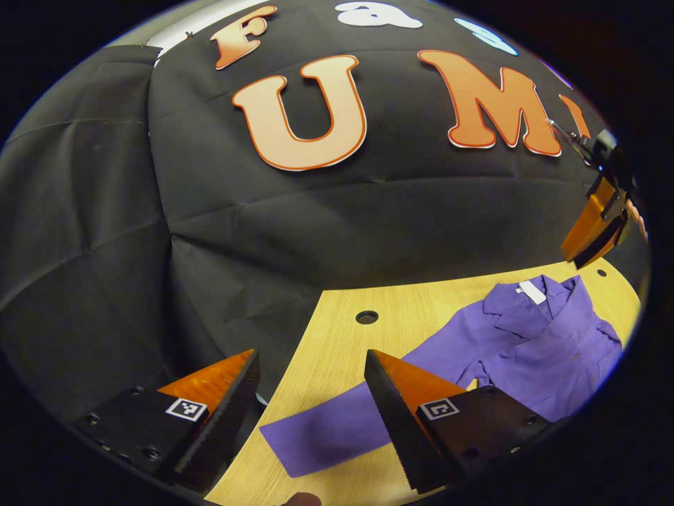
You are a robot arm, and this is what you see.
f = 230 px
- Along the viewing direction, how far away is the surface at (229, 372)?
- Roughly 101mm from the viewpoint.
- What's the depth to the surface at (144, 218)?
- Roughly 445mm from the viewpoint.
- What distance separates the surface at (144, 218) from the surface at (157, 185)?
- That's roughly 132mm.
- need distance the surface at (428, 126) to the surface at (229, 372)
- About 553mm.
